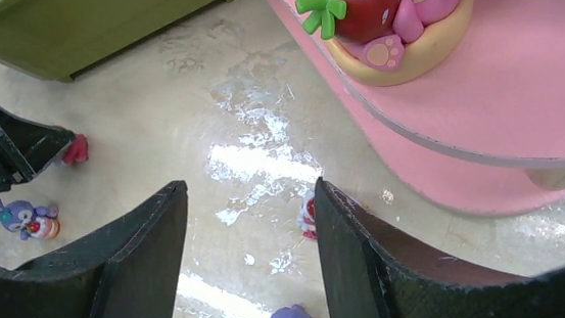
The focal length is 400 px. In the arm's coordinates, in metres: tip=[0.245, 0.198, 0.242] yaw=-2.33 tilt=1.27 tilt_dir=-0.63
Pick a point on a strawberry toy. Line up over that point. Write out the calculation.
Strawberry toy: at (354, 0)
Spot straight below the gripper: (356, 247)
Gap right in the picture ≈ 0.048 m
Gap up in the picture ≈ 0.055 m
Picture right, in the arm's axes = (cos(yaw), sin(yaw)) = (cos(-2.33), sin(-2.33)) = (-0.688, -0.725)
Picture up, in the arm's axes = (-sin(yaw), cos(yaw)) = (0.725, -0.688)
Move = gap right × picture right + gap up × picture up = 0.048 × (-0.688, -0.725) + 0.055 × (0.725, -0.688) = (0.007, -0.073) m
Goal = tip + move = (0.245, 0.198) + (0.007, -0.073) = (0.252, 0.125) m
Distance to move = √(0.007² + (-0.073)²) = 0.073 m
Already lined up (within 0.02 m)? 0.073 ≥ 0.02, so no
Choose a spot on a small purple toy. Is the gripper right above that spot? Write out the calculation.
Small purple toy: at (20, 216)
Spot straight below the gripper: (356, 247)
Gap right in the picture ≈ -0.356 m
Gap up in the picture ≈ 0.044 m
Picture right, in the arm's axes = (cos(yaw), sin(yaw)) = (cos(-2.33), sin(-2.33)) = (-0.688, -0.725)
Picture up, in the arm's axes = (-sin(yaw), cos(yaw)) = (0.725, -0.688)
Move = gap right × picture right + gap up × picture up = -0.356 × (-0.688, -0.725) + 0.044 × (0.725, -0.688) = (0.277, 0.228) m
Goal = tip + move = (0.245, 0.198) + (0.277, 0.228) = (0.522, 0.426) m
Distance to move = √(0.277² + 0.228²) = 0.359 m
Lined up (within 0.02 m)? 0.359 ≥ 0.02, so no
